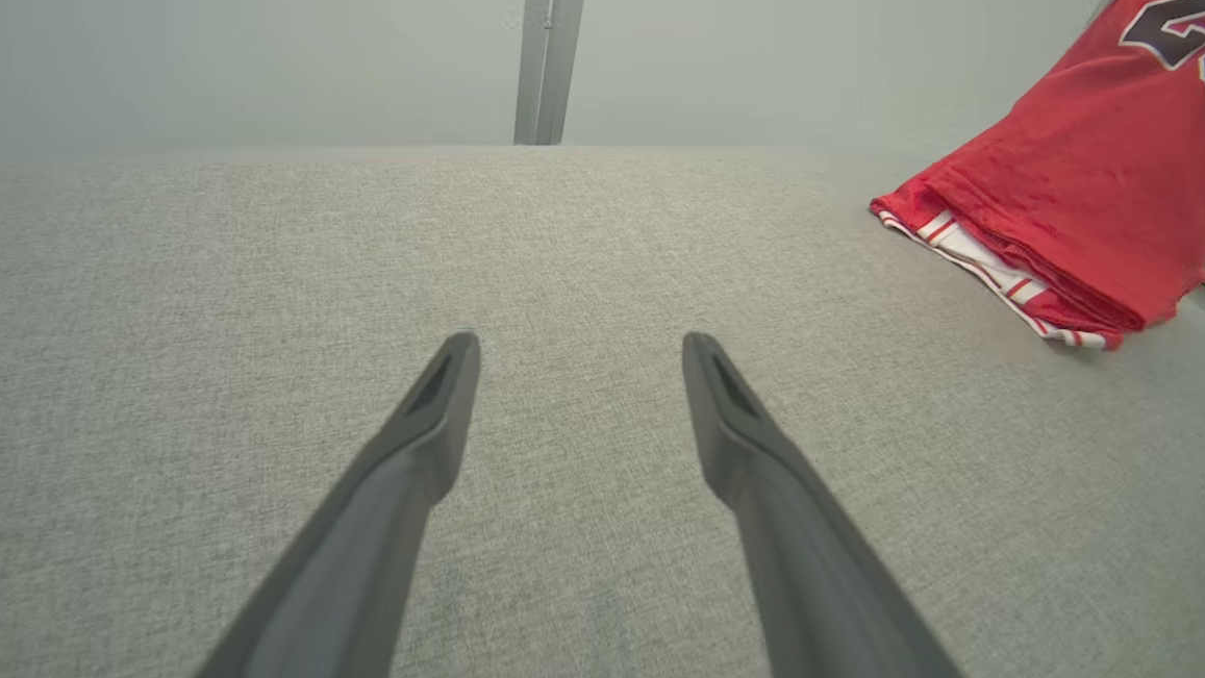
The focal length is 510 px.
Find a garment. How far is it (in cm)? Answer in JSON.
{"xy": [1075, 203], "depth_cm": 31.1}
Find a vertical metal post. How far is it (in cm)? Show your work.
Pixel: (547, 50)
Edges: (521, 51), (574, 55)
Size in pixels = √((574 − 521)² + (55 − 51)²) = 53 px
Real size ≈ 6.9 cm
Distance = focal length × real size / size in pixels = 510 × 6.9 / 53 = 66.4 cm
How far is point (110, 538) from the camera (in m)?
0.137
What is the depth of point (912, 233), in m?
0.363
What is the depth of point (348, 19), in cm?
53.9
